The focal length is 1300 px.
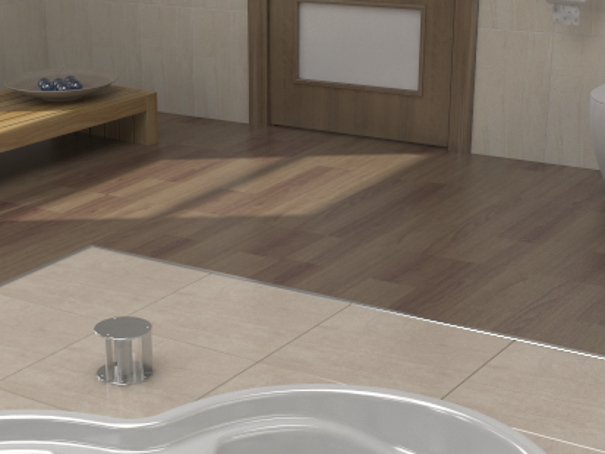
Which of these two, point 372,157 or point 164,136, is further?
point 164,136

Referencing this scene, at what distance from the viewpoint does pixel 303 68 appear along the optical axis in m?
5.77

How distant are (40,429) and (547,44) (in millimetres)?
2837

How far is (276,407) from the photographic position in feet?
10.6

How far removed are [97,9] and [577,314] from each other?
3.29 m

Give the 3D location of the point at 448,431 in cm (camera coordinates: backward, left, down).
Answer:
(-314, -35, 49)

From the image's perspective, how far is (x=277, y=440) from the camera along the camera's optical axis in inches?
126

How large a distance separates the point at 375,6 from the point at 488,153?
0.76 m

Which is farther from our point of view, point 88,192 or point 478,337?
point 88,192

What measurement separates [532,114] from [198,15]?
1.61m

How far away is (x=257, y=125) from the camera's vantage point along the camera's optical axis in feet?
19.4

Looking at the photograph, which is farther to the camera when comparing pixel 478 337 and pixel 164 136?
pixel 164 136

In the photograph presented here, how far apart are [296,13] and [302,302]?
85.1 inches

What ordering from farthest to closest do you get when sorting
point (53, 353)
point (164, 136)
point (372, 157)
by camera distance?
1. point (164, 136)
2. point (372, 157)
3. point (53, 353)

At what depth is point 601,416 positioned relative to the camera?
3151mm

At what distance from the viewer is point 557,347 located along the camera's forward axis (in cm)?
353

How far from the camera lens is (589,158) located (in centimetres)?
518

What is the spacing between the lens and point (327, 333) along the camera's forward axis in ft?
11.9

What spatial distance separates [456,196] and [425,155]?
0.58 metres

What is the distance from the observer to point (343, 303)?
12.6 ft

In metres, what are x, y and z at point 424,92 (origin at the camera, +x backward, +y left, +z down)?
(-5.48, -0.49, -0.54)

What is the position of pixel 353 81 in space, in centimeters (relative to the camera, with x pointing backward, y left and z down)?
(-566, -21, -62)

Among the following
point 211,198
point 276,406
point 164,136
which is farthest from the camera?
point 164,136
